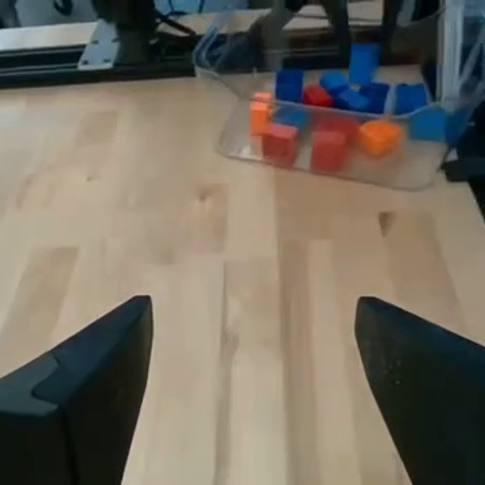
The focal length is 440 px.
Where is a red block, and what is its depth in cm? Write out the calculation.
Position in the image: (279, 135)
Edges: (276, 164), (283, 125)
Span in pixels = √((283 − 276)² + (164 − 125)²) = 40 px
Actual span ≈ 4.0 cm
Depth = focal length × actual span / span in pixels = 440 × 4.0 / 40 = 44.0 cm
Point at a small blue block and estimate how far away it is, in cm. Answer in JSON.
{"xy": [333, 81], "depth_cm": 48.9}
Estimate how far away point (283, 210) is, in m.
0.420
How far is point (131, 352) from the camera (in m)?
0.090
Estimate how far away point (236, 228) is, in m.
0.413
